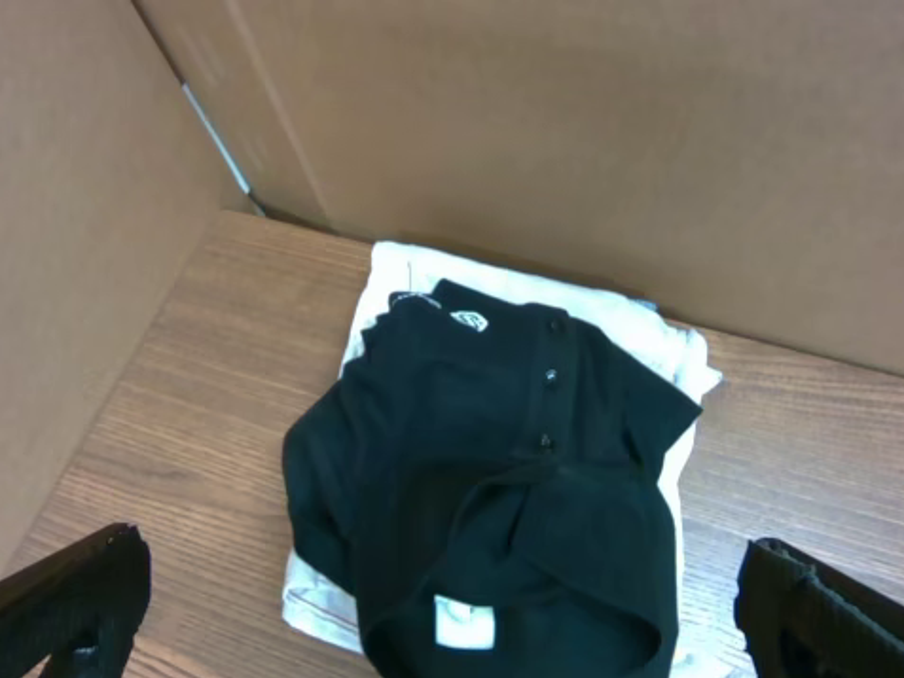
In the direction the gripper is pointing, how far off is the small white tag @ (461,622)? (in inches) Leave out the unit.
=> 6.0
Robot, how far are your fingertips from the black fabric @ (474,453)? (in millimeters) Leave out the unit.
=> 253
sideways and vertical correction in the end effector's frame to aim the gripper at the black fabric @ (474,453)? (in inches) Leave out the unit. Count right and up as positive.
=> (0.6, -5.4)
